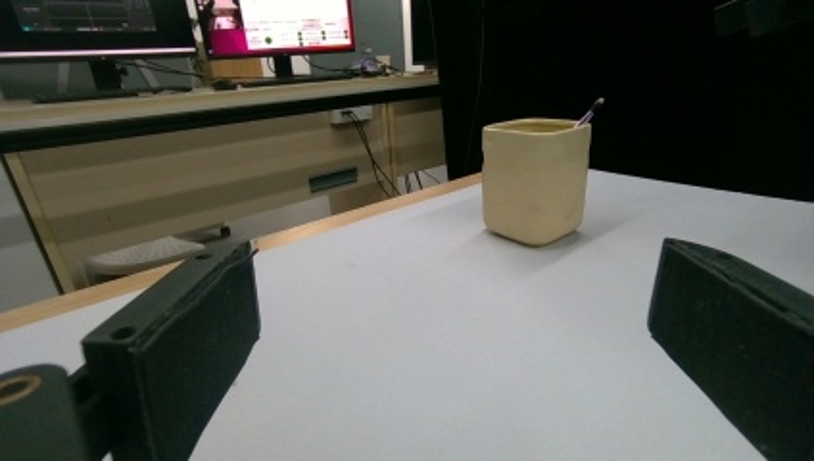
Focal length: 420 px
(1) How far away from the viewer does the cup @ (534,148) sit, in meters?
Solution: 0.365 m
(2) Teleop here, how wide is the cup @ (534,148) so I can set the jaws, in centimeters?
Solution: 9.8 cm
